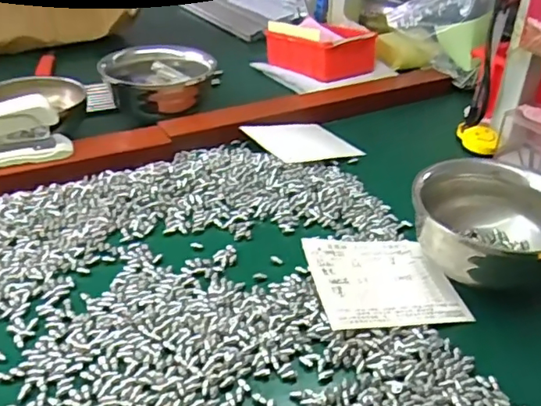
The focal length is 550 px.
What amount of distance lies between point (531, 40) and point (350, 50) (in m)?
0.249

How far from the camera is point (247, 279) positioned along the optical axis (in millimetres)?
421

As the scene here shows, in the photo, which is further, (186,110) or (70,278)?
(186,110)

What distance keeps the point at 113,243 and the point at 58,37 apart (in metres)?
0.495

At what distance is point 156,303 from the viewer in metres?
0.396

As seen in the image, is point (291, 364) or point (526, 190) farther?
point (526, 190)

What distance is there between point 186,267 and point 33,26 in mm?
559

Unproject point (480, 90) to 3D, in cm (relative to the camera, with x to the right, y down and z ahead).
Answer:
(22.9, -12.3, 59.0)

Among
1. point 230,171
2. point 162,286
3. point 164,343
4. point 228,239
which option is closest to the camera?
point 164,343

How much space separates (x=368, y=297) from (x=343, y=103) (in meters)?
0.390

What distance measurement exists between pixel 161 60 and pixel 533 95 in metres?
0.418

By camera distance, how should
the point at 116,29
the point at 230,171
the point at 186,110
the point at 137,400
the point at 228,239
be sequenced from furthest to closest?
the point at 116,29 → the point at 186,110 → the point at 230,171 → the point at 228,239 → the point at 137,400

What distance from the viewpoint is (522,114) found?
22.10 inches

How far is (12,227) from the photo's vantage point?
18.24 inches

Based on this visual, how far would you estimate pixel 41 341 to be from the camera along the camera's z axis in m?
0.367

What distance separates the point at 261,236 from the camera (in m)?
0.469

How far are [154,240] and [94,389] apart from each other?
0.495ft

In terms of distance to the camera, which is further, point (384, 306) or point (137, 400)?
point (384, 306)

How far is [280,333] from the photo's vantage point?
0.369 m

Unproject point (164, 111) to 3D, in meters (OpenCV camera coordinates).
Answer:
(-0.115, -0.099, 0.607)

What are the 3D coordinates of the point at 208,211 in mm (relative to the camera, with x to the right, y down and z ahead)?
(-55, 7, 497)

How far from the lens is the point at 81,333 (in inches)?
14.65

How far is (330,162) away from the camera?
0.570m
